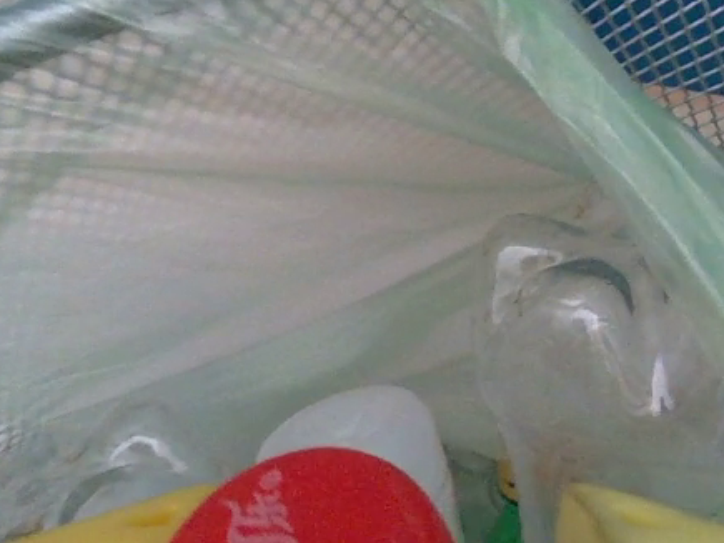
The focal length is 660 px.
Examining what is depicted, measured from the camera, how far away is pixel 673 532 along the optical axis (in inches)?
2.91

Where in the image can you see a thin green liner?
[658,167]

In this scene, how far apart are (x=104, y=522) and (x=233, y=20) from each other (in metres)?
0.072

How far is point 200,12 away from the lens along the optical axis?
9.6cm

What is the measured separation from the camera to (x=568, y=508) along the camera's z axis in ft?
0.293

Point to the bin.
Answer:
(110, 167)

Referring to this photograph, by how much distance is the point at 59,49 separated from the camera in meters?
0.093

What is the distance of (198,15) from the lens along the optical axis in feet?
0.315

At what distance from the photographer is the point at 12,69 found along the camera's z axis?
0.303ft

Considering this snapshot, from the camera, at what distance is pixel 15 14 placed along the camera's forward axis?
0.089 metres

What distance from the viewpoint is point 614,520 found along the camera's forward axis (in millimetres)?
77

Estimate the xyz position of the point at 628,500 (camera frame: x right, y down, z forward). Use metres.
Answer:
(0.035, 0.030, 0.083)

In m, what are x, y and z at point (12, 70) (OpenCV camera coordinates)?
(-0.049, -0.028, 0.093)
